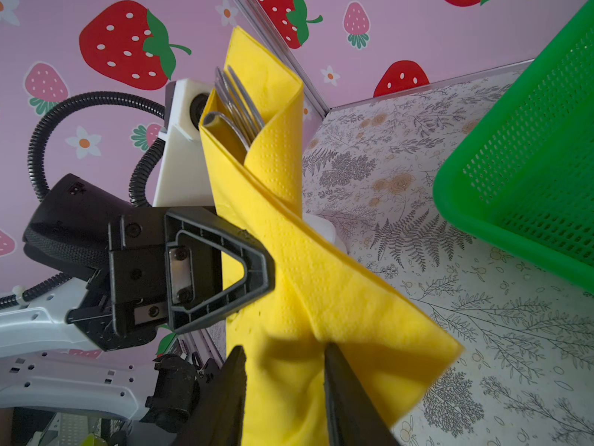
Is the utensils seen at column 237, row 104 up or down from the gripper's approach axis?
Up.
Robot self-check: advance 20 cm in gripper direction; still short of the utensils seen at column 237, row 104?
Nope.
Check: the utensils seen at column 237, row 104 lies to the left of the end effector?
Yep.
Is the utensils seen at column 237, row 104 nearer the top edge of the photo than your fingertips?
Yep.
